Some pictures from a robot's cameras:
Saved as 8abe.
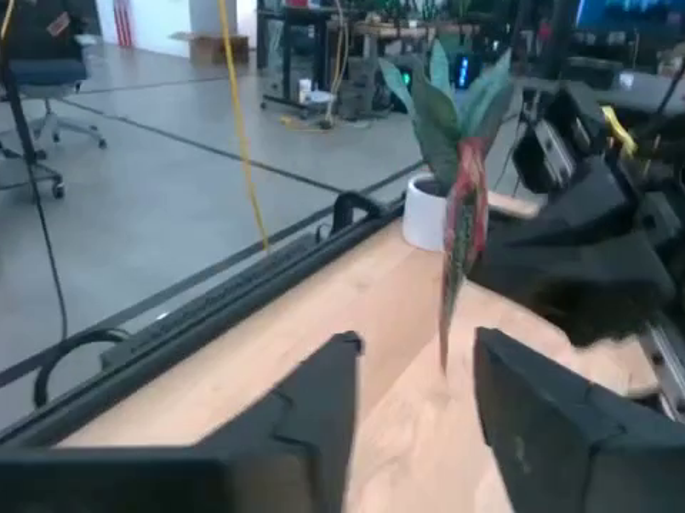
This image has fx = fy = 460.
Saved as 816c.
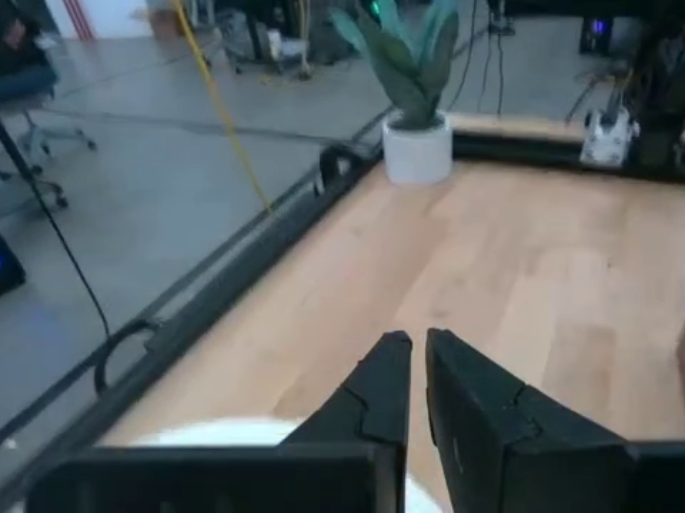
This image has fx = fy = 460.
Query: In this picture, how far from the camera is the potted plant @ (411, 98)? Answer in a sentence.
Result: The potted plant @ (411, 98) sits 22.6 in from the camera.
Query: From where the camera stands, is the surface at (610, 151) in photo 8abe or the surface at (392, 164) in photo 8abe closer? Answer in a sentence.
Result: Checking the surface at (610, 151) in photo 8abe against the surface at (392, 164) in photo 8abe, the one with less depth is the surface at (610, 151) in photo 8abe.
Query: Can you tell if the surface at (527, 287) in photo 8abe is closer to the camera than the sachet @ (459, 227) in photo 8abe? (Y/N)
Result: N.
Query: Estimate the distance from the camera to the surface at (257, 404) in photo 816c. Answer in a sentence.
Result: The surface at (257, 404) in photo 816c is at a depth of 14.8 in.
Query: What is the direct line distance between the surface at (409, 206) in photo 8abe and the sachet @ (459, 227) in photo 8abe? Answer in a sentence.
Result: Measured point to point, the surface at (409, 206) in photo 8abe and the sachet @ (459, 227) in photo 8abe are 18.0 in apart.
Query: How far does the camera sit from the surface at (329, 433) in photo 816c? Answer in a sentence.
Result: From the lens, the surface at (329, 433) in photo 816c is about 2.4 in away.
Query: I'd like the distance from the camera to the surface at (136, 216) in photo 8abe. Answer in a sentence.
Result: Seen from the camera, the surface at (136, 216) in photo 8abe lies at a depth of 102.3 in.
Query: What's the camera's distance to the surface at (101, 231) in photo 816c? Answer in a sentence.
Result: Looking through the camera, the surface at (101, 231) in photo 816c is about 98.9 in away.
